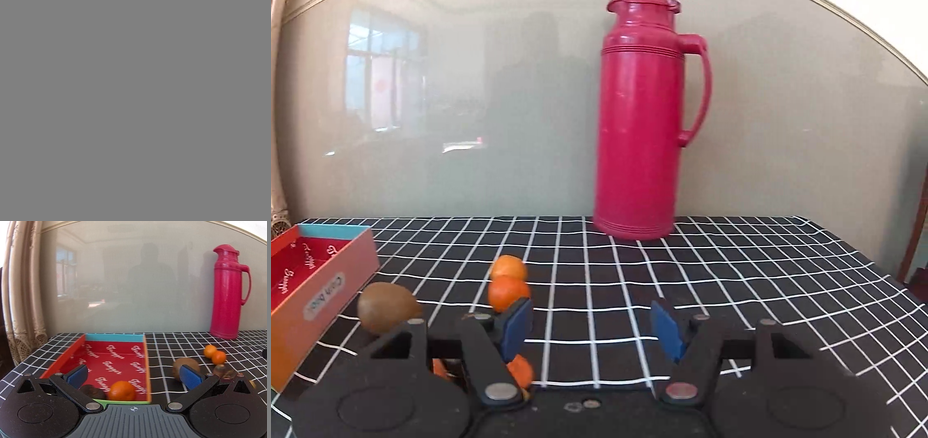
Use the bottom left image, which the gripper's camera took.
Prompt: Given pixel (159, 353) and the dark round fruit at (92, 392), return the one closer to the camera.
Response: dark round fruit at (92, 392)

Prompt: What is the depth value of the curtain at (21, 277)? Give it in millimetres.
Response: 429

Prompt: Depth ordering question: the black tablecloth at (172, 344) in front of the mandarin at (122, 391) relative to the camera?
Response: No

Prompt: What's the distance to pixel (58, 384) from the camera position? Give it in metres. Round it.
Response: 0.08

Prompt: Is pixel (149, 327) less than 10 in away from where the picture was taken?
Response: No

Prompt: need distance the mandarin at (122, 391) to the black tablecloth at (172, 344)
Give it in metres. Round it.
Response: 0.28

